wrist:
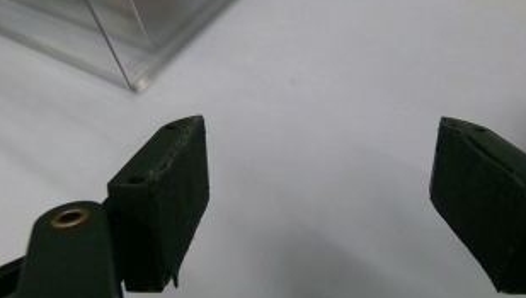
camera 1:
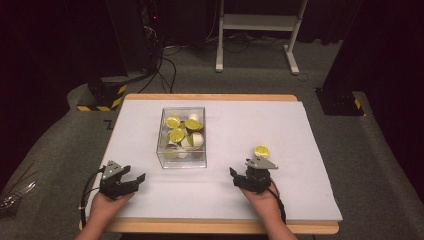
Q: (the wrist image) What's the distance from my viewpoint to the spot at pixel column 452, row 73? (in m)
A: 0.178 metres.
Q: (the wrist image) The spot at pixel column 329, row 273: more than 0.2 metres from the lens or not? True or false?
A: False
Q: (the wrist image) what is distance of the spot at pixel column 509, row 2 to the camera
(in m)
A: Roughly 0.207 metres from the viewpoint.
